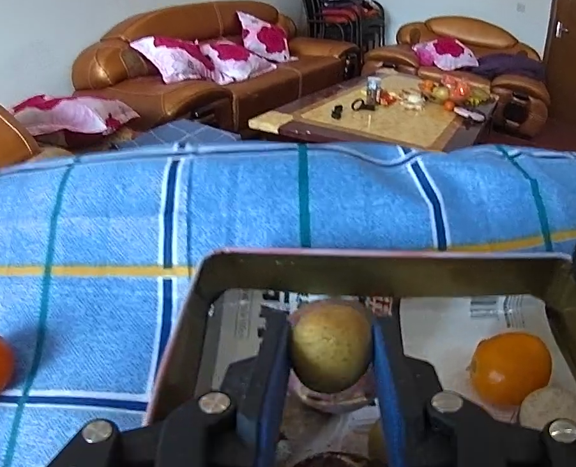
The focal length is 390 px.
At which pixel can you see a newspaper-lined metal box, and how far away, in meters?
[380,263], 0.182 meters

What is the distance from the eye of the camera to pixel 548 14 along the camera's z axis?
105.92 inches

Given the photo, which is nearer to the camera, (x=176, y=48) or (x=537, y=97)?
(x=176, y=48)

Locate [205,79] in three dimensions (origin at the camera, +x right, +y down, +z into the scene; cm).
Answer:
(-45.3, -81.2, 193.6)

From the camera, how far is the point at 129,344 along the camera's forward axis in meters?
0.19

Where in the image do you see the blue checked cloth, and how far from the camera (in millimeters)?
(86, 241), 210 millimeters

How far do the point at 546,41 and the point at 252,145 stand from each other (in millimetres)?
4022

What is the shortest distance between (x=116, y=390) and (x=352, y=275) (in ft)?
0.42

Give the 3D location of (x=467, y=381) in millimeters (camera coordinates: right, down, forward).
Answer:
(85, 72, 164)

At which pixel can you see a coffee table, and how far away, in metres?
(380, 120), 1.399 metres

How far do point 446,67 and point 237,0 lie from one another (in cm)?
172.9

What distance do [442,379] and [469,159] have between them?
14.8 centimetres

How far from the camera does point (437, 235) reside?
20.9cm

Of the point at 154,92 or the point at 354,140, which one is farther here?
the point at 154,92

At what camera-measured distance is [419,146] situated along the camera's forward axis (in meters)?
1.22

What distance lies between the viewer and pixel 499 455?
56 mm

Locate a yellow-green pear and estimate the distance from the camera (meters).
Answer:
(330,353), 0.104 meters

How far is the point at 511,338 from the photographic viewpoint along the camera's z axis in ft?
0.49

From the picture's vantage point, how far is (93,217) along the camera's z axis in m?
0.21

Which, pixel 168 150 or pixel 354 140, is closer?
pixel 168 150

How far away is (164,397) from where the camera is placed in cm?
12.3
